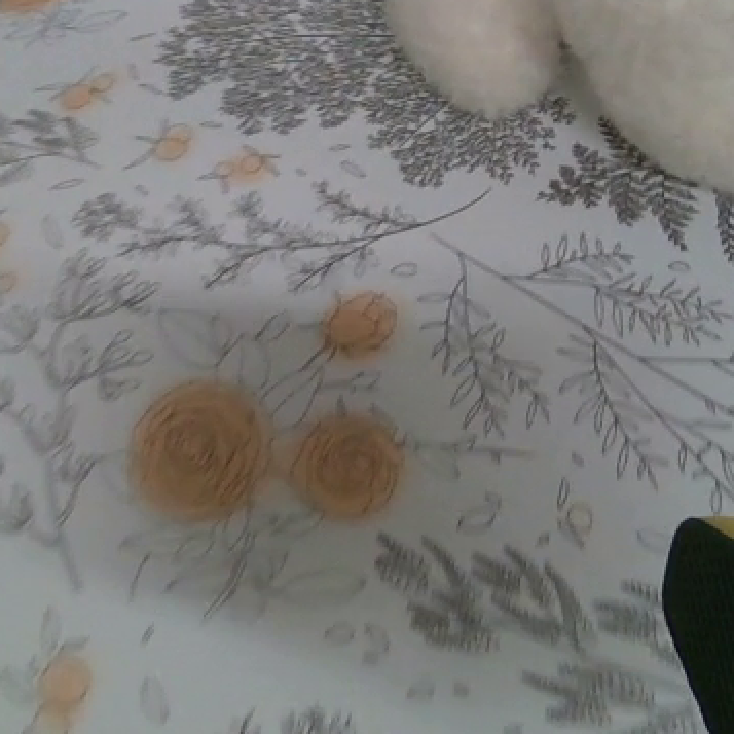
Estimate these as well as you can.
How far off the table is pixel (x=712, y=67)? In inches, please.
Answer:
Its height is 1.8 inches.
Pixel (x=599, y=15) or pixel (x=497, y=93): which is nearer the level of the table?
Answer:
It's pixel (x=497, y=93).
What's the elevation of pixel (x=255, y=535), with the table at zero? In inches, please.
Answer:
It's 0.0 inches up.
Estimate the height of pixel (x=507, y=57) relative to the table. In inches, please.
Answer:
Its height is 1.0 inches.
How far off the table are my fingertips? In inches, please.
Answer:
The drop is 4.3 inches.
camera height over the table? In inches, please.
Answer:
The camera is at 8.1 inches.
